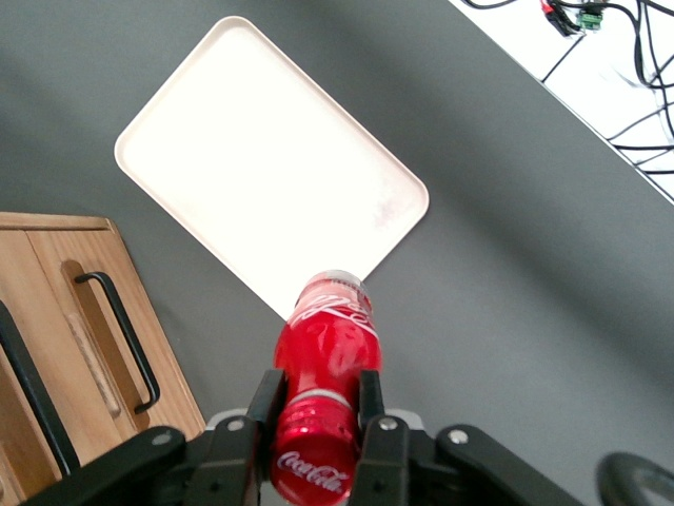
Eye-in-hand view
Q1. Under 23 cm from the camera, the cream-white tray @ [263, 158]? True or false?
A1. False

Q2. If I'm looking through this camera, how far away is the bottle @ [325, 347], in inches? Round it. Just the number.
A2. 6

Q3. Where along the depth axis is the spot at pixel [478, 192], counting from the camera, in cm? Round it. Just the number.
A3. 56

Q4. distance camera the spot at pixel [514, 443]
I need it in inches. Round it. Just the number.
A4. 23

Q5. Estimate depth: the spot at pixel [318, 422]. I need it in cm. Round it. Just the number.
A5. 11

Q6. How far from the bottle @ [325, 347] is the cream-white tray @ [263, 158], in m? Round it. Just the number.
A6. 0.45

